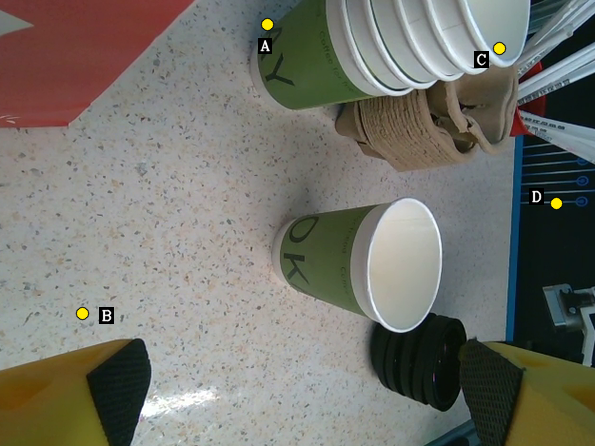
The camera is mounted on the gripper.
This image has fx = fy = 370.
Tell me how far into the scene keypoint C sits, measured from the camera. approx. 19.1 centimeters
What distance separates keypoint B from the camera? approx. 21.5 centimeters
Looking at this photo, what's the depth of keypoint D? approx. 67.0 centimeters
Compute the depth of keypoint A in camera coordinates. approx. 30.1 centimeters
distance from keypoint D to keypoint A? approx. 63.4 centimeters
